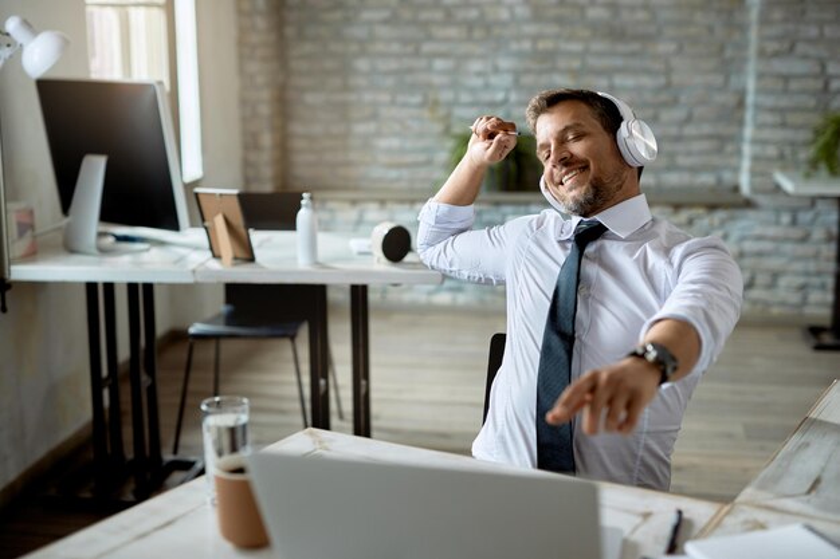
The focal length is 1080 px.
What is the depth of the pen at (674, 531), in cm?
143.1
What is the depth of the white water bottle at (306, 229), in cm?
324.8
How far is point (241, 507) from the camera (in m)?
1.390
